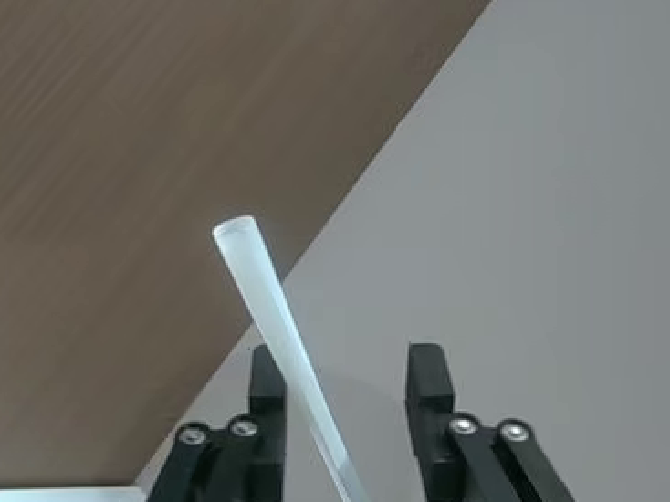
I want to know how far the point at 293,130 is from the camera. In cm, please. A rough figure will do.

63 cm

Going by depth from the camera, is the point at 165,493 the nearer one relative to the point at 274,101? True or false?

true

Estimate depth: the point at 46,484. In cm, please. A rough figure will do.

68 cm

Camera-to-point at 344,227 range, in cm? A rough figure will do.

75 cm

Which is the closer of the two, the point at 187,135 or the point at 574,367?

the point at 187,135

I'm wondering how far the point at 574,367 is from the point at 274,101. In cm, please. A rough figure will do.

34 cm

